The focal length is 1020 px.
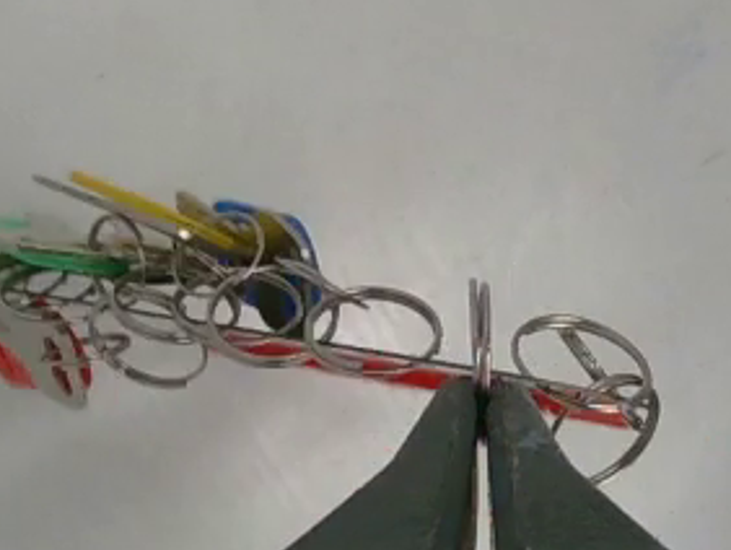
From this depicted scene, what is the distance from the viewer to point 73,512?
277 mm

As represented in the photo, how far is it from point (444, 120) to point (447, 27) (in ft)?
0.10

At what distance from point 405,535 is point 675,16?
295 millimetres

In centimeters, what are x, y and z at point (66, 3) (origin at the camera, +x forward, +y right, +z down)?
(29.3, -8.2, -7.5)

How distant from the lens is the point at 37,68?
0.29 m

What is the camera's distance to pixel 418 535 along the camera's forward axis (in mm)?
88

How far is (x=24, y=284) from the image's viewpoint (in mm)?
278

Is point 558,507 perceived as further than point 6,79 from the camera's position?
No

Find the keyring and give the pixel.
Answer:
[480,333]

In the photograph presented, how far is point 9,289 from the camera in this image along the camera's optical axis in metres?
0.28

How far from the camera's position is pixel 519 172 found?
1.047 ft

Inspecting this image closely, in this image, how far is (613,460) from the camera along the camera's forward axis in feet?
1.04

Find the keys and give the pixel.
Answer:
(138, 278)

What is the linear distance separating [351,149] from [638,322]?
108 mm

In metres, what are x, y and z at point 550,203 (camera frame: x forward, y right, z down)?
(0.321, 0.059, -0.023)

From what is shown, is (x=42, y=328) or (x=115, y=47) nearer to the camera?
(x=42, y=328)

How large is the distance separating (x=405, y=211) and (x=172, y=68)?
0.256ft

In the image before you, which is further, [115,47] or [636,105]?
[636,105]

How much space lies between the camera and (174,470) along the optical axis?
284 mm
